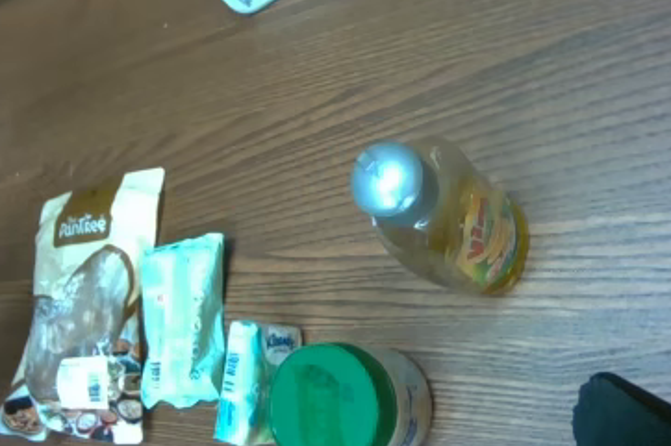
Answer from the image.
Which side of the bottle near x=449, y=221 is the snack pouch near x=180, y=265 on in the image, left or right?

left

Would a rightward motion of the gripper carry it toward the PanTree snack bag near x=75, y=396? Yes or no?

no

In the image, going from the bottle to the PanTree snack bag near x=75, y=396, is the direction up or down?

down

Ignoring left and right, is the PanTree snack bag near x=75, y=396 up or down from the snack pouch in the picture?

down

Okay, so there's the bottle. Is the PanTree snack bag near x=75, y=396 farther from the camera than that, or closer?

farther

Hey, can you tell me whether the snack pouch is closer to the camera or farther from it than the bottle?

farther

